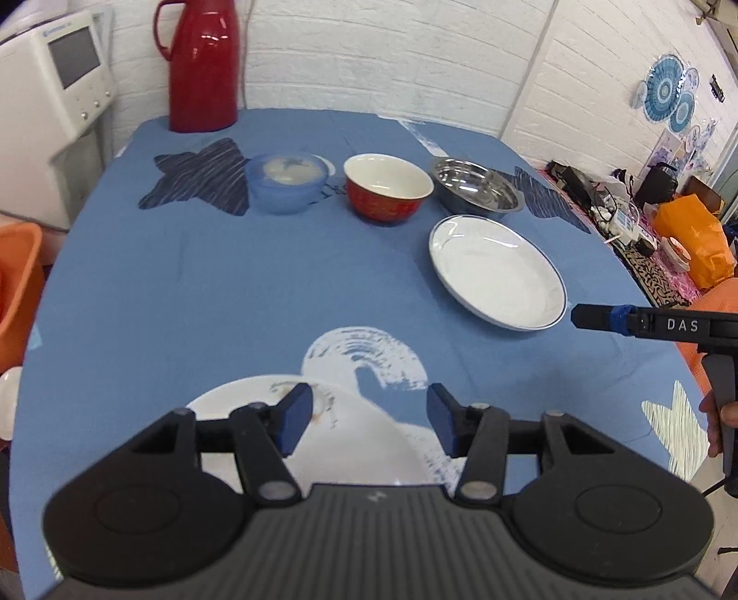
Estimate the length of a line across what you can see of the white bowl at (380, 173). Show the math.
Physical size: about 11.2 cm
Edge pixels: (343, 166), (433, 185)
Apparent size = sqrt((433 - 343)^2 + (185 - 166)^2) = 92 px
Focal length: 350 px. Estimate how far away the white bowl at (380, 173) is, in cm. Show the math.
Distance from the camera = focal length * physical size / apparent size = 350 * 11.2 / 92 = 42.6 cm
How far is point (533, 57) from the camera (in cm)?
64.7
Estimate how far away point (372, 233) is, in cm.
39.7
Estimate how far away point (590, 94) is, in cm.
76.3
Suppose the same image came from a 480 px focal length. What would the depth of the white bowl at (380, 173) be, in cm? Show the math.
Distance from the camera = focal length * physical size / apparent size = 480 * 11.2 / 92 = 58.4 cm
